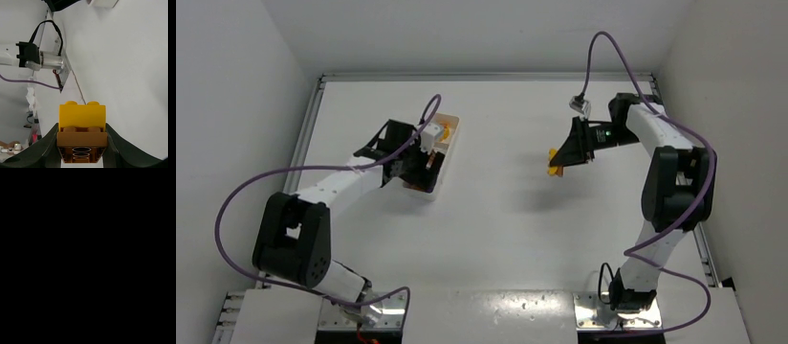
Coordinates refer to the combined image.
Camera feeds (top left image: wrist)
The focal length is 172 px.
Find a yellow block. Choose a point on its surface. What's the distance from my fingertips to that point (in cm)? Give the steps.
Where the fingertips would meet: at (82, 127), depth ≈ 14.9 cm
Yellow block: at (82, 114), depth ≈ 11.4 cm
Forward = object depth - fingertip depth = 11.4 - 14.9 = -3.5 cm
Right of the fingertips ≈ 0.1 cm
Down from the fingertips ≈ -1.3 cm
Straight-line distance = sqrt(forward^2 + right^2 + down^2) = sqrt((-3.5)^2 + 0.1^2 + (-1.3)^2) = 3.7 cm
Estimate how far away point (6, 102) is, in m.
1.336
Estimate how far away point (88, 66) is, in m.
0.497
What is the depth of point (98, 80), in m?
0.451
